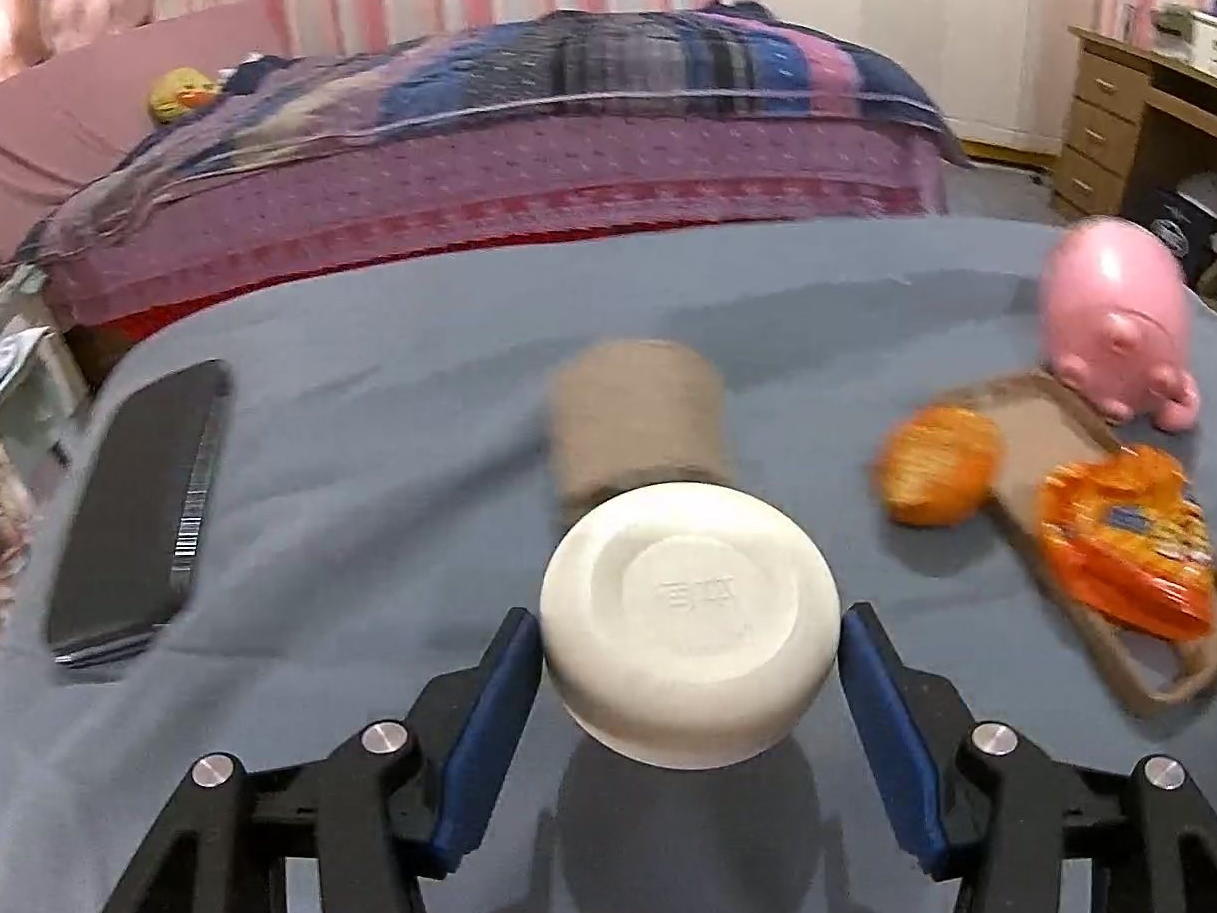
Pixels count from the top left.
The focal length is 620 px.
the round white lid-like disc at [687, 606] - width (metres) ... 0.06
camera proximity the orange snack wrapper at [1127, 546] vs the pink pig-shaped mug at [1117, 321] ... orange snack wrapper
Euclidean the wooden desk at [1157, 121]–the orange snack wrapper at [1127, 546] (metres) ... 2.08
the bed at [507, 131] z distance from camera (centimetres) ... 88
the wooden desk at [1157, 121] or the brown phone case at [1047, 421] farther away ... wooden desk
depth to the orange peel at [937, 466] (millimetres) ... 179
